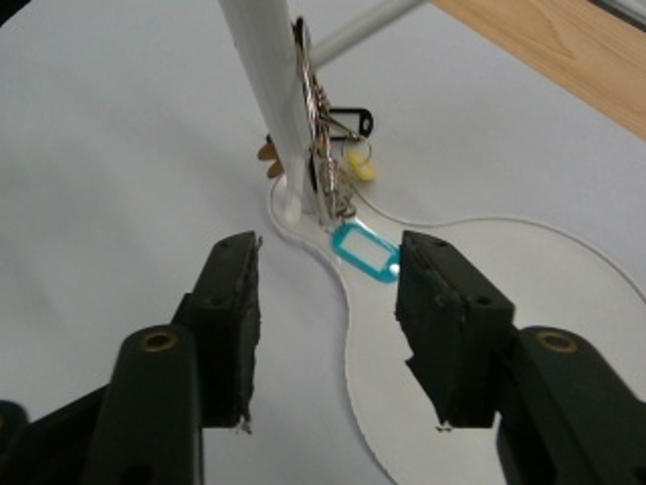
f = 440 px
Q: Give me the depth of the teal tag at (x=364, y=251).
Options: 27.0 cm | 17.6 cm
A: 27.0 cm
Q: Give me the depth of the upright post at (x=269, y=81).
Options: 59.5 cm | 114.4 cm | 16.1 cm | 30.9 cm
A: 16.1 cm
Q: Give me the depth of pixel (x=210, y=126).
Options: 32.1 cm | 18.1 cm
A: 32.1 cm
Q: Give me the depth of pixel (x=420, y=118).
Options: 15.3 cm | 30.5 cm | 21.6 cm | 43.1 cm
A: 30.5 cm
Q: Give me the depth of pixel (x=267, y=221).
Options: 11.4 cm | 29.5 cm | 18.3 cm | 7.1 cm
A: 29.5 cm
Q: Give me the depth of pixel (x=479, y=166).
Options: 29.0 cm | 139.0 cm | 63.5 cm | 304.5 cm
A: 29.0 cm
